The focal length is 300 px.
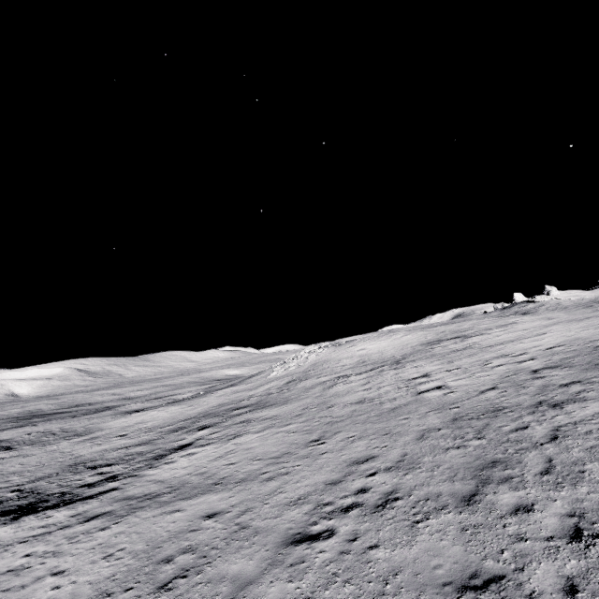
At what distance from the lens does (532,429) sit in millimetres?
10094

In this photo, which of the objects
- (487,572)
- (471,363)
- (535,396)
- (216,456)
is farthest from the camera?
(471,363)

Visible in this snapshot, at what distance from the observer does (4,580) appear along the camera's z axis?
29.5 feet

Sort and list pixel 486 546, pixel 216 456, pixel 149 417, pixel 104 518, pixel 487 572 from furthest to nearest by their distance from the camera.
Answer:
pixel 149 417, pixel 216 456, pixel 104 518, pixel 486 546, pixel 487 572

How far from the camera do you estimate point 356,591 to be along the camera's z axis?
5.92 metres

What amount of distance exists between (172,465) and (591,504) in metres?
16.8

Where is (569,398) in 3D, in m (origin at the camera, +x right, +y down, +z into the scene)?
(10.33, 3.78, 11.46)

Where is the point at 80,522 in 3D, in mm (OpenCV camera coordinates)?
(-8500, 8682, 11648)

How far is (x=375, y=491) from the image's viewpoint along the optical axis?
908 cm

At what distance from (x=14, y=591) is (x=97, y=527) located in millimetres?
2601

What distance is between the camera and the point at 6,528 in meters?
12.5

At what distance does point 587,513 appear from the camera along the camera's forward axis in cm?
633

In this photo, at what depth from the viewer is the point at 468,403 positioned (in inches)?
533

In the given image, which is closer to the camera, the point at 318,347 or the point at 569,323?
the point at 569,323

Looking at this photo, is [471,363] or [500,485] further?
[471,363]

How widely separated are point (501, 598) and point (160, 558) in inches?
331

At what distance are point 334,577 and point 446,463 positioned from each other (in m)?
5.06

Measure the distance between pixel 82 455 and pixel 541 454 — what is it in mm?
27872

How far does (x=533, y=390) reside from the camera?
1303 cm

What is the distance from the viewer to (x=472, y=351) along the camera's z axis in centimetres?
2295

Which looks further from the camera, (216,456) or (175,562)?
(216,456)

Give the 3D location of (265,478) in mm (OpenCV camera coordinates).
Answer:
(-1346, 7064, 11805)

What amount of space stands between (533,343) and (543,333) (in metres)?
3.50
